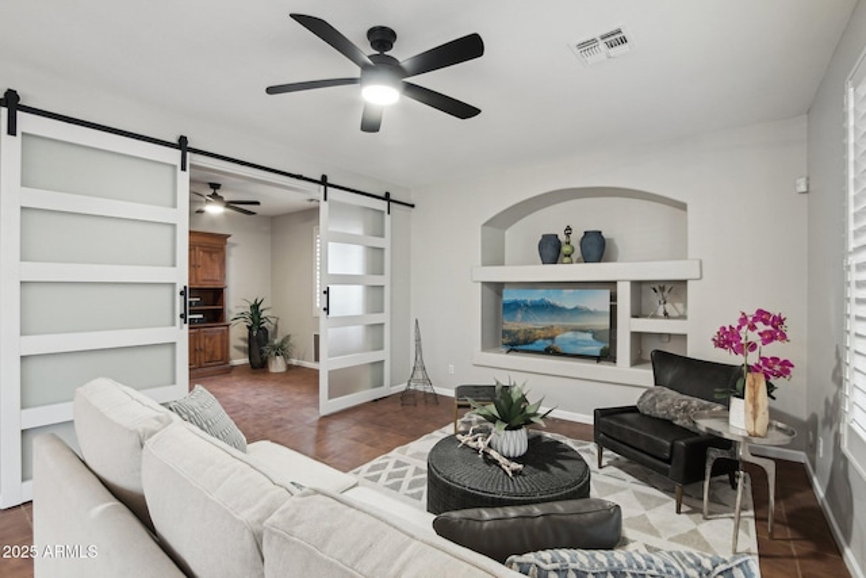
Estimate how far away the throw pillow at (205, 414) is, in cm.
191.7
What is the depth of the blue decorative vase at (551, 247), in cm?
460.9
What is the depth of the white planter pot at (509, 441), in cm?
228.7
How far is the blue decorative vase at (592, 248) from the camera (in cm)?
436.7
